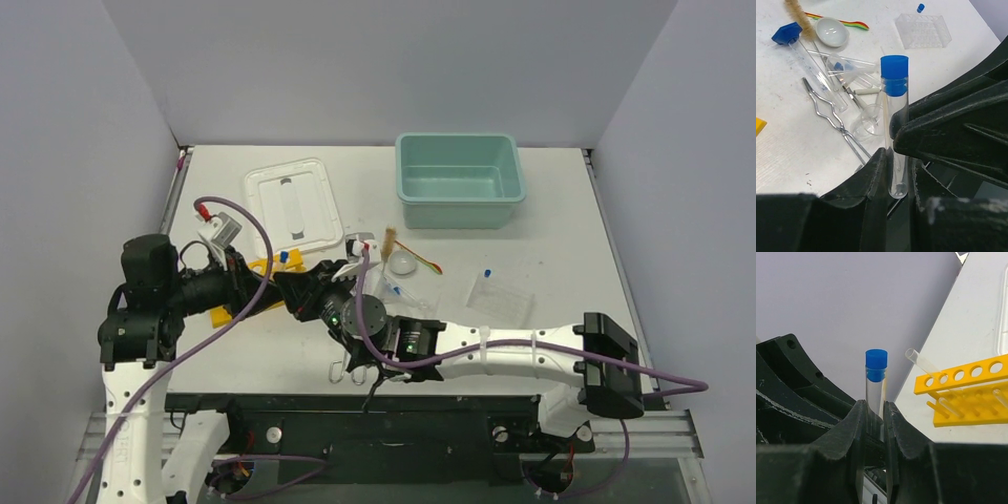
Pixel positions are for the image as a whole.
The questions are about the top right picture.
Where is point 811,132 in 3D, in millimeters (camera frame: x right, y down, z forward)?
(-122, 12, 414)

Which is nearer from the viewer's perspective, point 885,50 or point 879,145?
point 879,145

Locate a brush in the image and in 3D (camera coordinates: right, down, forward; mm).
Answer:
(795,13), at (-164, -218, 459)

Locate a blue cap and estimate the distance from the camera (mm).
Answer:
(894, 68), 111 mm

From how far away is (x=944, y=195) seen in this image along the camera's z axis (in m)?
0.08

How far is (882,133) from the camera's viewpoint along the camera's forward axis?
0.47 m

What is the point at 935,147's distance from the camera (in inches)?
4.46

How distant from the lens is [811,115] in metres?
0.42

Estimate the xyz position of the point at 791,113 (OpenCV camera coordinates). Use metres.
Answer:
(-0.154, -0.022, 0.411)

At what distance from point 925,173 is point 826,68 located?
404 mm

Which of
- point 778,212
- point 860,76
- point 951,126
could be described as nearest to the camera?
point 778,212

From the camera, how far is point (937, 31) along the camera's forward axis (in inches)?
24.46

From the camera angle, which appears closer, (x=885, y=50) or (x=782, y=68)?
(x=782, y=68)

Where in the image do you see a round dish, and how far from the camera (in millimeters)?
(831,32), 472 millimeters

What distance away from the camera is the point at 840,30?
18.84 inches

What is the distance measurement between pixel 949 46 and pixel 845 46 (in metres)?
0.30

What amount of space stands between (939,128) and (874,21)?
50.2 cm

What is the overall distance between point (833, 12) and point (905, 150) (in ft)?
1.58

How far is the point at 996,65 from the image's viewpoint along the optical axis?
0.12 m

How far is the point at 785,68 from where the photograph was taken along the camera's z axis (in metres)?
0.43
